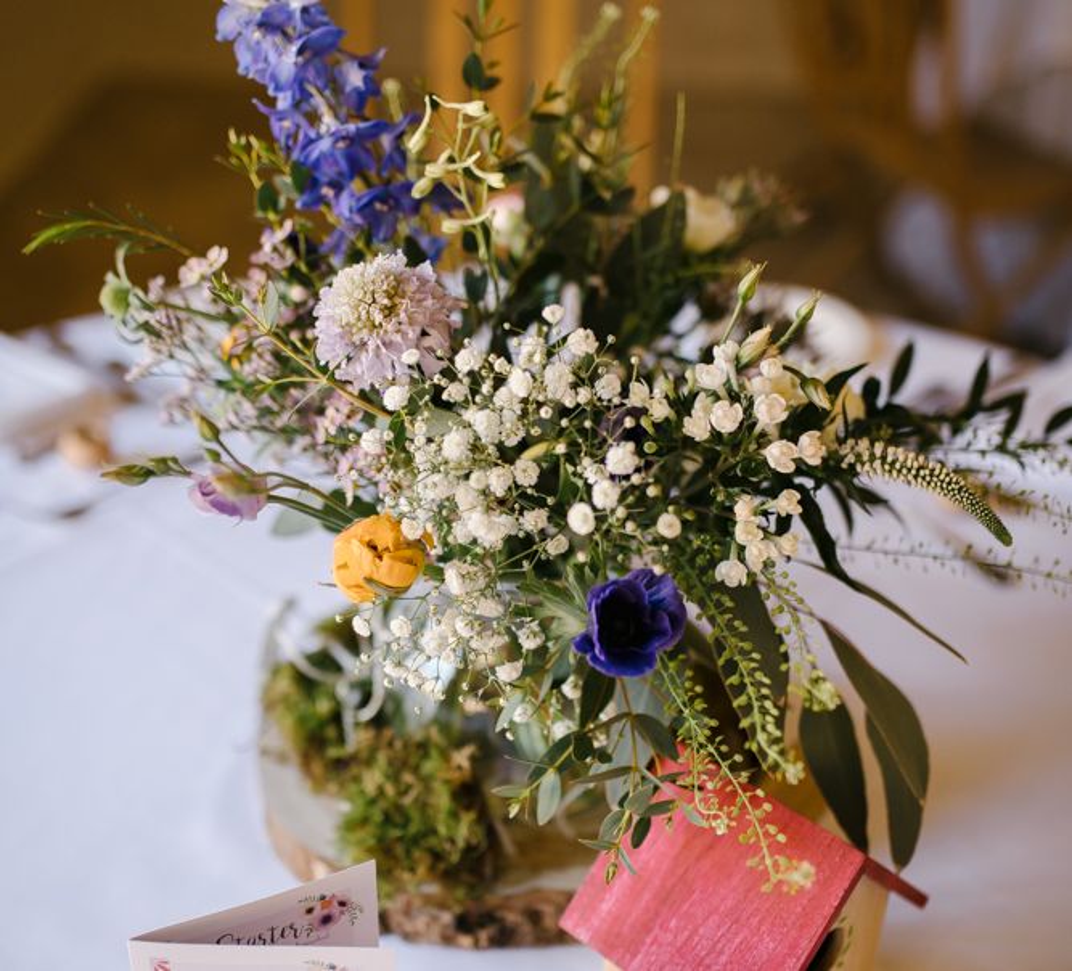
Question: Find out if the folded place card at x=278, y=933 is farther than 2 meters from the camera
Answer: Nope

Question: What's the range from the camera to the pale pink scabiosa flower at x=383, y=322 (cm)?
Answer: 62.0

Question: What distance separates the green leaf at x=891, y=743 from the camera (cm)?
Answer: 67.3

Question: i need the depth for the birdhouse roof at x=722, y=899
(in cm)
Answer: 67.2

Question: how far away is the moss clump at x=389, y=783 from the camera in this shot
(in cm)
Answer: 77.9

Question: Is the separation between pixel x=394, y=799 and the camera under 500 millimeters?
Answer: Nope

